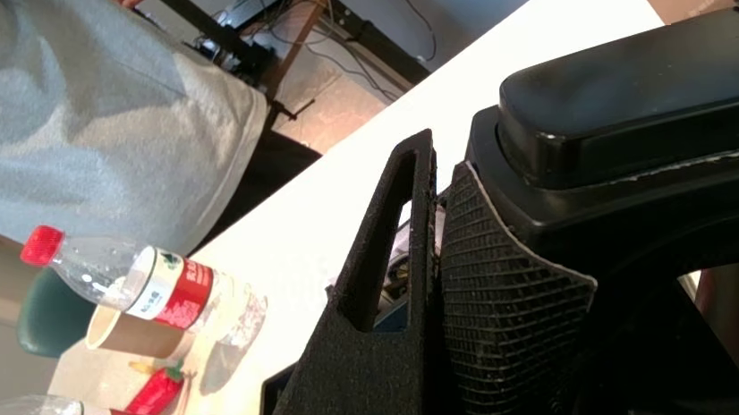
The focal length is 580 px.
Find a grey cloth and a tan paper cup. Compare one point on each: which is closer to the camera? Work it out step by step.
Grey cloth: at (54, 120), depth ≈ 75.6 cm
Tan paper cup: at (122, 333), depth ≈ 60.8 cm
Comparison: 60.8 < 75.6
Closer to the camera: tan paper cup
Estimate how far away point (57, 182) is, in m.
0.80
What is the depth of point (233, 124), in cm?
90.4
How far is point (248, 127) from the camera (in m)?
0.92
